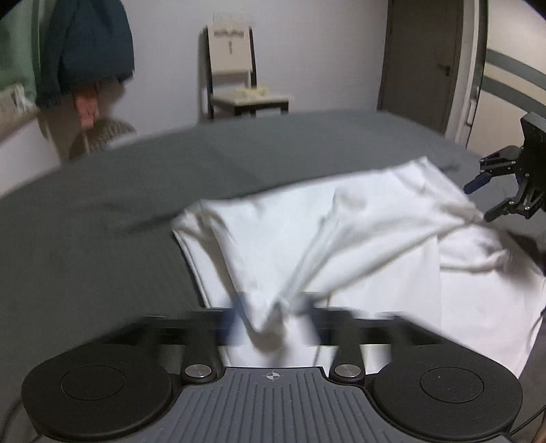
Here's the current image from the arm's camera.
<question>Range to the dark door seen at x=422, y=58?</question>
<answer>1.847 metres</answer>
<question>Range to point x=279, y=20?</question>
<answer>1.455 metres</answer>
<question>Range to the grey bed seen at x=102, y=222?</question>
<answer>0.246 metres</answer>
